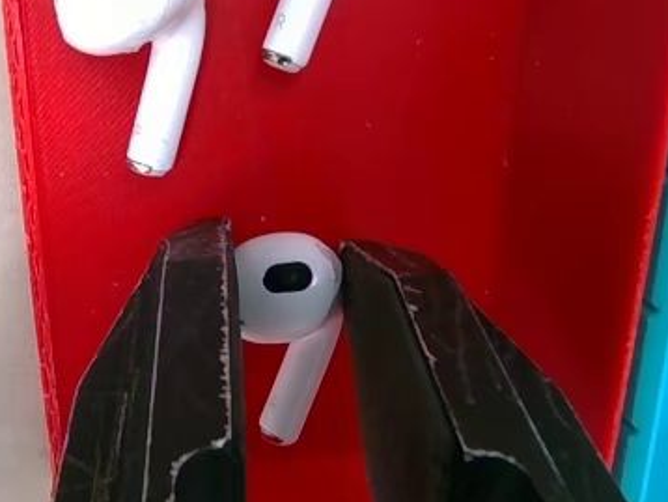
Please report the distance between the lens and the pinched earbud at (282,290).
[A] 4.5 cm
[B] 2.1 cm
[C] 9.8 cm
[C]

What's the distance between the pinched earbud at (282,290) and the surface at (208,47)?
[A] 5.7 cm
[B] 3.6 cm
[B]

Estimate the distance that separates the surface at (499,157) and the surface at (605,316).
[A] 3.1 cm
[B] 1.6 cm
[A]

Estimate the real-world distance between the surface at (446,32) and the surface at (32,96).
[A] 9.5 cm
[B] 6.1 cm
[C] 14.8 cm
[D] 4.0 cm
[B]

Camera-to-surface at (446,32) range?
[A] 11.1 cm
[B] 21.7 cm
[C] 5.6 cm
[A]

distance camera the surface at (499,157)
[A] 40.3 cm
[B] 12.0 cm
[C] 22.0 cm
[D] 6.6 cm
[B]

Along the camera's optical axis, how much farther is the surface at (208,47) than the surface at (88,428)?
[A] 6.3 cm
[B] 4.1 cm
[B]

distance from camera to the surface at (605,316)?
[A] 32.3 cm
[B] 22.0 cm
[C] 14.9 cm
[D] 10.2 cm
[D]

